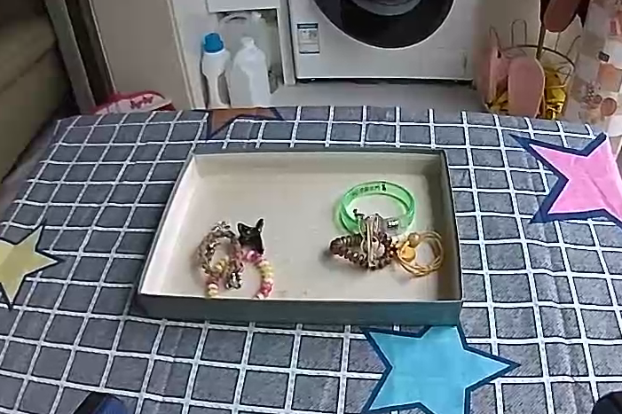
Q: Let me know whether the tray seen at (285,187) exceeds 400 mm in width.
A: no
